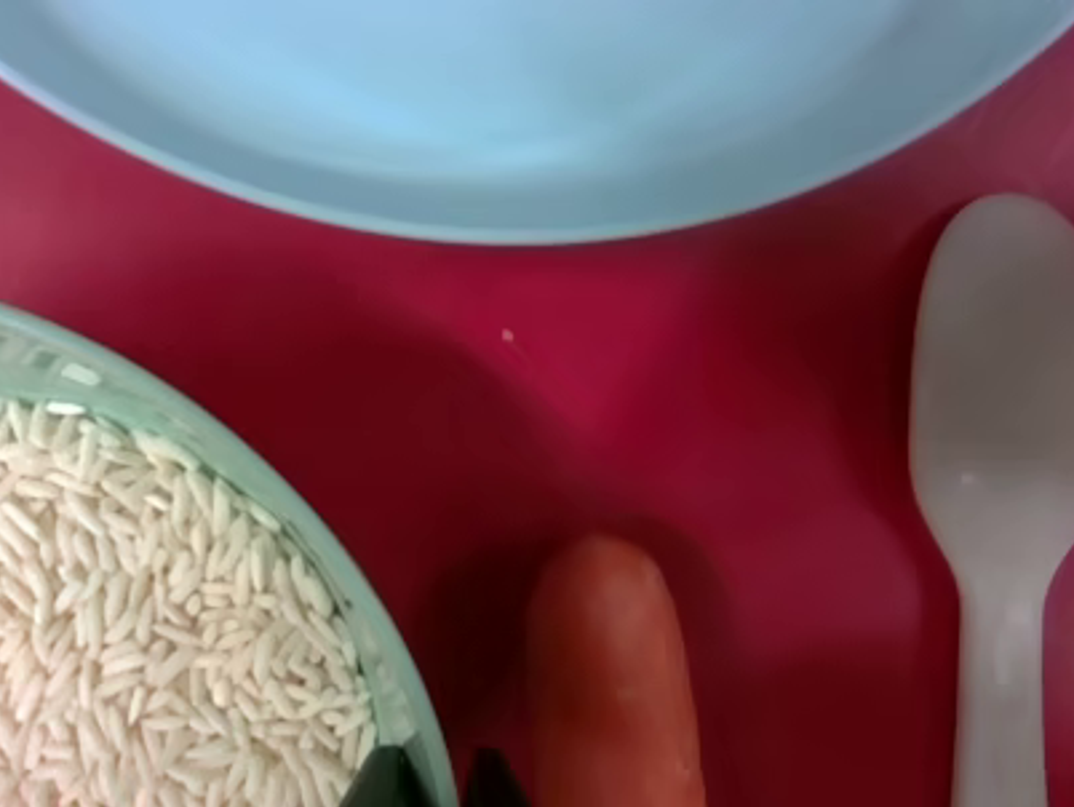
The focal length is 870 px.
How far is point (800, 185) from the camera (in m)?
0.101
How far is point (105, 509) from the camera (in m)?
0.103
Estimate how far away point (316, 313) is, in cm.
11.4
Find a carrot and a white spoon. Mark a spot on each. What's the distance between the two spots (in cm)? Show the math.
Carrot: pixel (621, 797), depth ≈ 11.1 cm
White spoon: pixel (1029, 386), depth ≈ 11.9 cm
Offset across the image ≈ 7.9 cm
Depth offset = 11.9 - 11.1 = 0.8 cm
Distance = √(offset across the image² + depth offset²) = √(7.9² + 0.8²) = 7.9 cm
